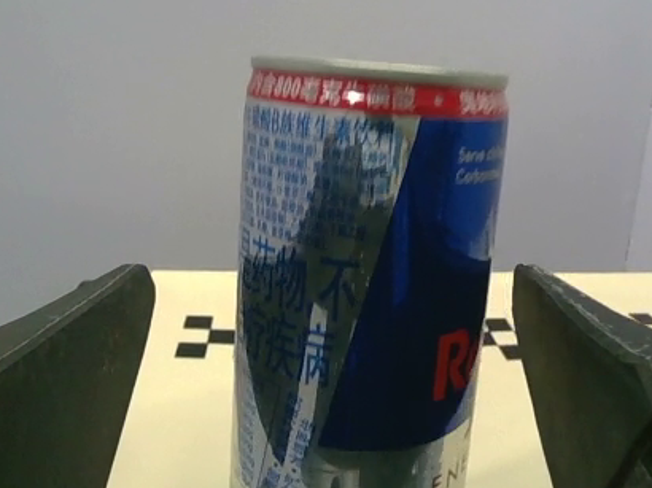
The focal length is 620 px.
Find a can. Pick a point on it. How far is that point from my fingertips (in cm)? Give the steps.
Where the fingertips would meet: pixel (330, 279), depth ~ 14.8 cm
Can: pixel (374, 159), depth ~ 10.3 cm
Forward = object depth - fingertip depth = 10.3 - 14.8 = -4.5 cm
Right of the fingertips ~ 1.0 cm
Down from the fingertips ~ -2.7 cm
Straight-line distance = sqrt(forward**2 + right**2 + down**2) = sqrt((-4.5)**2 + 1.0**2 + (-2.7)**2) = 5.3 cm
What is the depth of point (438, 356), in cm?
11.4
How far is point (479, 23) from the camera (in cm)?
56.4
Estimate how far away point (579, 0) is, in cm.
58.5
